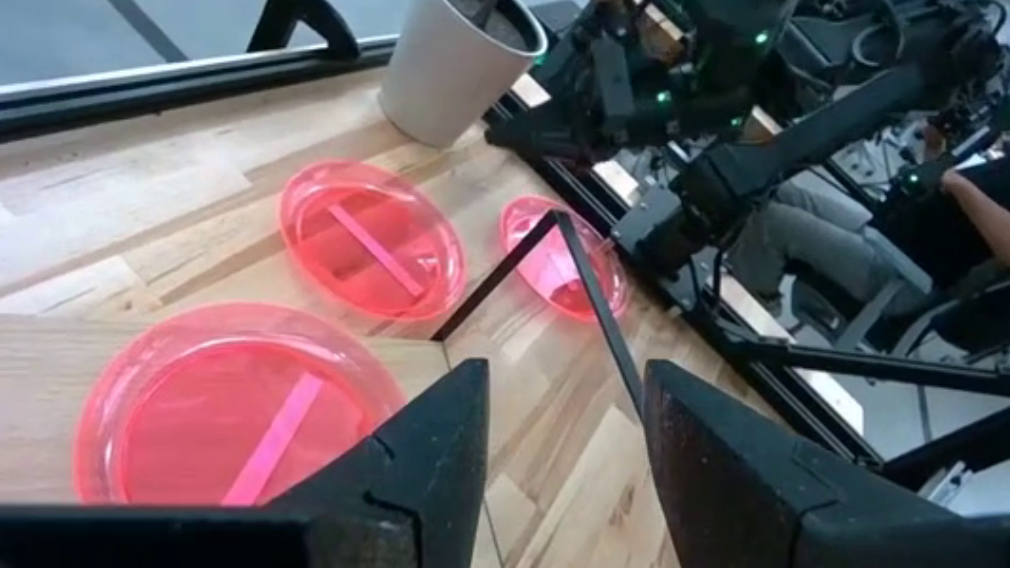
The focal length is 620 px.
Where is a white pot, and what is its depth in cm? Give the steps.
Pixel: (452, 69)
Edge pixels: (407, 18), (496, 98)
Size in pixels = √((496 − 407)² + (98 − 18)²) = 120 px
Real size ≈ 10.7 cm
Depth = focal length × real size / size in pixels = 620 × 10.7 / 120 = 55.3 cm
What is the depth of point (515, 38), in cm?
59.7
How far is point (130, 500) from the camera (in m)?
0.259
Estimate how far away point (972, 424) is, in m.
0.635
